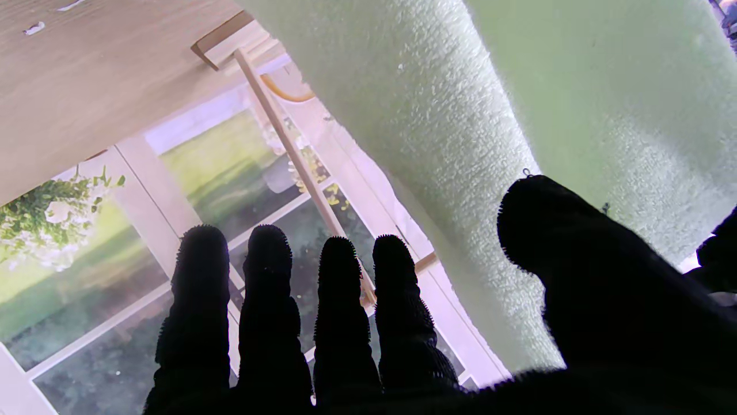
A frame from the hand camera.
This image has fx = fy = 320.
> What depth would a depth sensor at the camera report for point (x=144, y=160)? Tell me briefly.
19.1 inches or so.
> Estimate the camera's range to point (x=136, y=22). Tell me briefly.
Approximately 11.0 inches.
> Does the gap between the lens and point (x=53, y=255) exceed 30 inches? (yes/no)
No
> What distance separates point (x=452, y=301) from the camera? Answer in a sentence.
It's roughly 22.1 inches from the lens.
